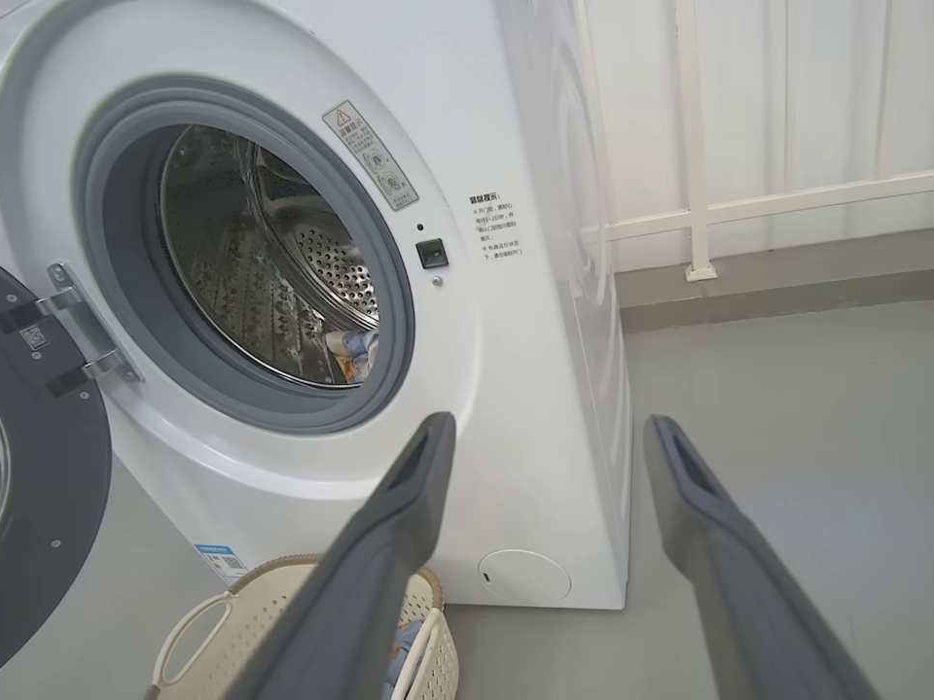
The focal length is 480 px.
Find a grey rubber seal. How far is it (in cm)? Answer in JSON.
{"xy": [143, 118], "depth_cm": 36.9}
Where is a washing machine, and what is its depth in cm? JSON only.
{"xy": [260, 241], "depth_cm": 67.5}
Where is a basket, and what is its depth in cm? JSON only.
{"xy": [256, 599], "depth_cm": 57.1}
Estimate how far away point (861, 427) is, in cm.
71.9
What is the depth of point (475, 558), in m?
0.538
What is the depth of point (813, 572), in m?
0.544
